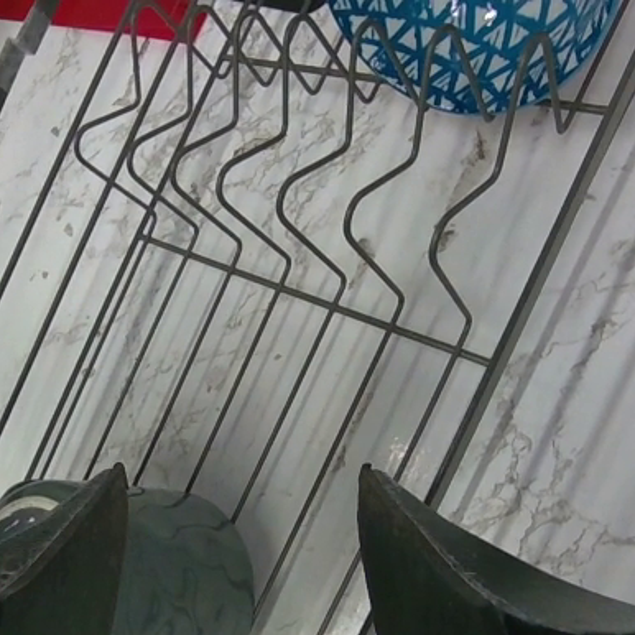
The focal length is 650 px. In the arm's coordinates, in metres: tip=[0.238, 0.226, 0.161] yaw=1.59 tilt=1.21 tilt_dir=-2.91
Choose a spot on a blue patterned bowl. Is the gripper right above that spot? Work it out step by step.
Blue patterned bowl: pixel (495, 28)
Going straight down, the gripper lands at: (419, 529)
Error right in the image ≈ 0.061 m
Error up in the image ≈ 0.202 m
Image right, in the arm's axes = (cos(yaw), sin(yaw)) = (cos(1.59), sin(1.59)) = (-0.019, 1.000)
Image up, in the arm's axes = (-sin(yaw), cos(yaw)) = (-1.000, -0.019)
Move = error right × image right + error up × image up = 0.061 × (-0.019, 1.000) + 0.202 × (-1.000, -0.019) = (-0.203, 0.057) m
Target = tip + move = (0.238, 0.226) + (-0.203, 0.057) = (0.035, 0.283) m
Distance to move = √((-0.203)² + 0.057²) = 0.211 m
Lined up (within 0.02 m)? 0.211 ≥ 0.02, so no
